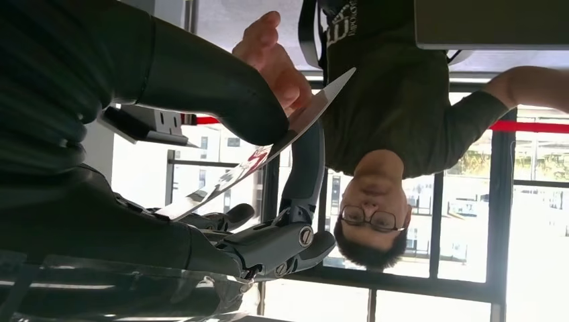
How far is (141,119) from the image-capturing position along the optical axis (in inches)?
48.02

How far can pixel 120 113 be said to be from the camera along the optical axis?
1.22 meters

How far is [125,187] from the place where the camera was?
3.06 metres
